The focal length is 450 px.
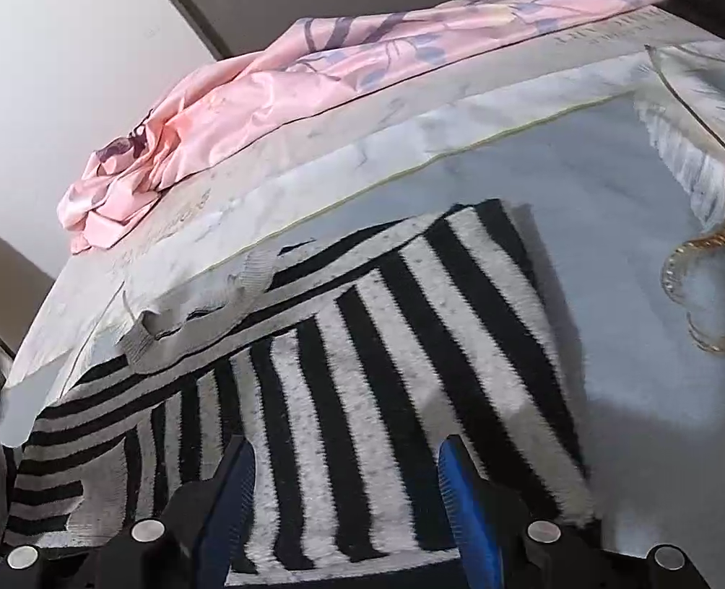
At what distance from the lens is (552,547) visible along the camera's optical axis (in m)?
0.07

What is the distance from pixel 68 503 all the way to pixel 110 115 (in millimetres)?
765

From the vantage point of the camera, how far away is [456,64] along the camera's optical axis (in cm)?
40.8

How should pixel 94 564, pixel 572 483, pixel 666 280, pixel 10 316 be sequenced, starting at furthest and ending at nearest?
1. pixel 10 316
2. pixel 666 280
3. pixel 572 483
4. pixel 94 564

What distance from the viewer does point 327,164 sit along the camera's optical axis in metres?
0.38

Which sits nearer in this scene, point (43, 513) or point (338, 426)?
point (338, 426)

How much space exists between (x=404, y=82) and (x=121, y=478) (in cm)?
43.8

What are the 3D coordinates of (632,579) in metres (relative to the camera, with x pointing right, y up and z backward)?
(0.051, -0.051, -0.058)

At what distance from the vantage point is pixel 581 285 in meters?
0.19

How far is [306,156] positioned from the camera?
1.383 ft

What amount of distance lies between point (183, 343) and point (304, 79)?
0.34 meters

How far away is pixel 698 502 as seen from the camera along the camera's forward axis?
108 mm

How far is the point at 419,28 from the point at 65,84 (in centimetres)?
68.7

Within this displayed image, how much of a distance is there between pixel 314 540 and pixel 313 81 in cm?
46.9

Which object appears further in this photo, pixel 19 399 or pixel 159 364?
pixel 19 399

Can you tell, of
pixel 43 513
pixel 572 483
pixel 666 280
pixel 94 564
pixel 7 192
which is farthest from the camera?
pixel 7 192

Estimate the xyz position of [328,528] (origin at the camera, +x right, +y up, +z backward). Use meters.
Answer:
(-0.012, -0.086, -0.149)

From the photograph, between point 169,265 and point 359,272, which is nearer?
point 359,272

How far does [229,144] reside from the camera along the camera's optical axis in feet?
1.79

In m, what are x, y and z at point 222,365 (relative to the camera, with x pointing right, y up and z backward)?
(-0.081, -0.040, -0.247)

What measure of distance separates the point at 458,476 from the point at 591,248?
5.91 inches

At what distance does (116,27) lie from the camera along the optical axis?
0.61 meters

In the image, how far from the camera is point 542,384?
0.15 metres
